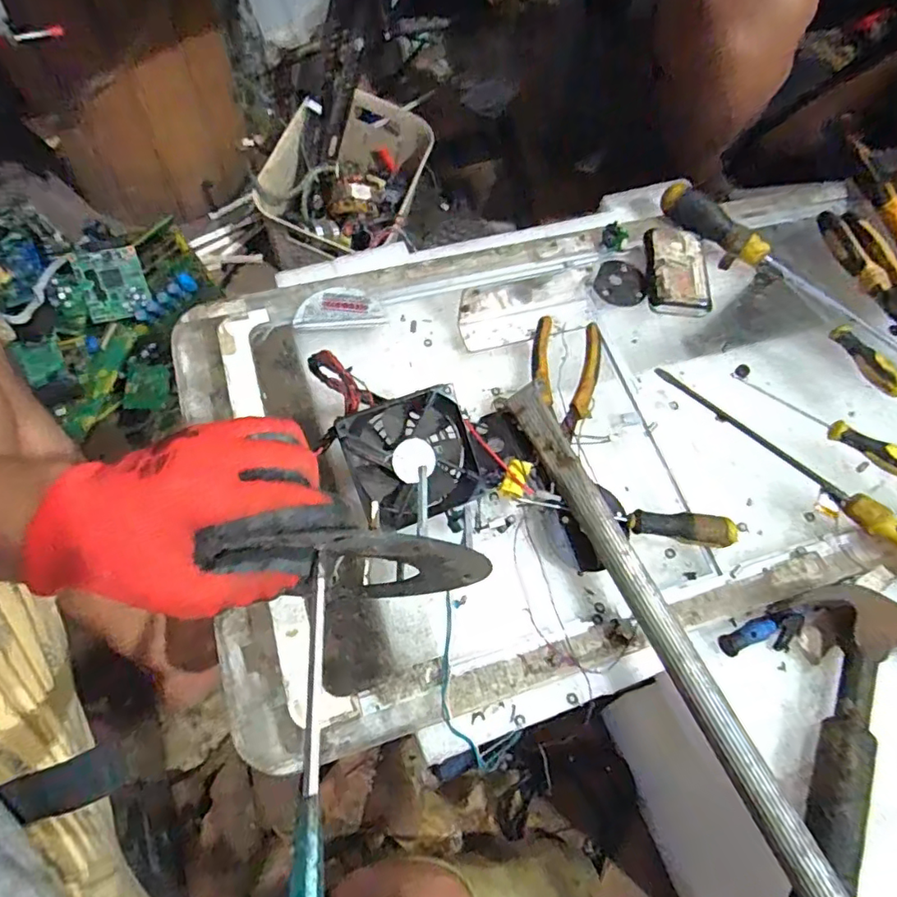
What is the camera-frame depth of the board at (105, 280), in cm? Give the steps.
Opposite edges: (100, 250), (124, 319)
True size parallel to the image plane ≈ 10.4 cm
Size in pixels = √((124 − 100)² + (319 − 250)²) = 73 px
Focal length ≈ 560 px
Depth = focal length × true size / size in pixels = 560 × 10.4 / 73 = 79.8 cm
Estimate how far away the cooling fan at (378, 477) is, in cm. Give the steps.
Opposite edges: (351, 480), (469, 435)
True size parallel to the image plane ≈ 9.7 cm
Size in pixels = √((469 − 351)² + (480 − 435)²) = 126 px
Depth = focal length × true size / size in pixels = 560 × 9.7 / 126 = 43.1 cm
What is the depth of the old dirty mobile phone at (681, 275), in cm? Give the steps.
Opposite edges: (670, 226), (670, 313)
True size parallel to the image plane ≈ 8.7 cm
Size in pixels = 313 − 226 = 87 px
Depth = focal length × true size / size in pixels = 560 × 8.7 / 87 = 56.0 cm
